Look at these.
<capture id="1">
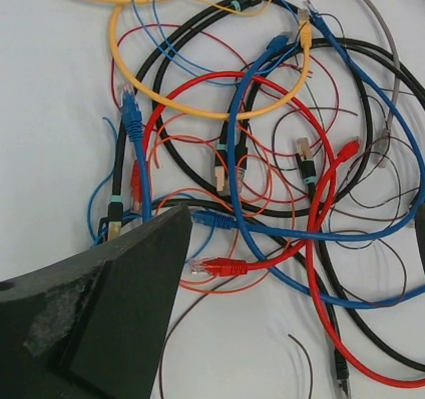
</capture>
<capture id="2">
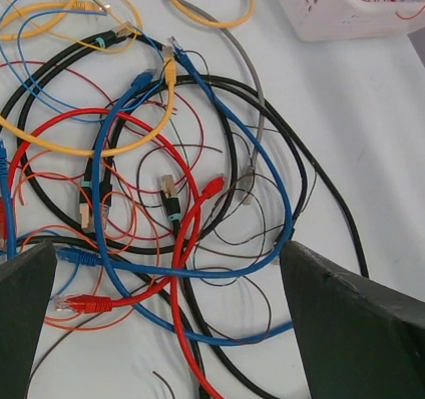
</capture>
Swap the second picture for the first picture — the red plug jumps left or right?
Right.
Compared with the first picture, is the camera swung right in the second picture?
Yes.
